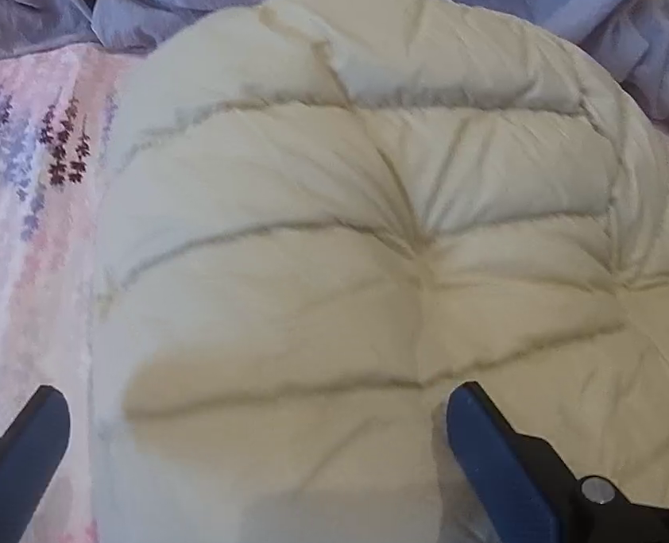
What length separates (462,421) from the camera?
107 millimetres

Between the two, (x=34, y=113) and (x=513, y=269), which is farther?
(x=34, y=113)

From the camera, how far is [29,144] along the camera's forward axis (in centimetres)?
23.3

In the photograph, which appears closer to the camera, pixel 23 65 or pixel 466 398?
pixel 466 398

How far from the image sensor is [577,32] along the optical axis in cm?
32.8

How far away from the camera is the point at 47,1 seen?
0.27 m

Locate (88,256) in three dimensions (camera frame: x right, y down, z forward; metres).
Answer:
(-0.114, -0.007, 0.208)

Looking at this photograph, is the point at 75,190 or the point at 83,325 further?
the point at 75,190

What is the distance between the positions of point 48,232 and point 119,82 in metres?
0.13

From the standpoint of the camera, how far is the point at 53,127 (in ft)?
0.79

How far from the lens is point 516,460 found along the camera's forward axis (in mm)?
85

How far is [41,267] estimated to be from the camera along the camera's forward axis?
7.75 inches

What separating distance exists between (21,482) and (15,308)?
13.5 cm

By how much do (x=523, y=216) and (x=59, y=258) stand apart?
0.650 ft

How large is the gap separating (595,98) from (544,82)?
3.1 centimetres

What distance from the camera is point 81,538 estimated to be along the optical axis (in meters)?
0.14

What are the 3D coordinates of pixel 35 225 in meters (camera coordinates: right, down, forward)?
(-0.146, -0.023, 0.207)

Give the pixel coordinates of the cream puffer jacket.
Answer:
(422, 251)
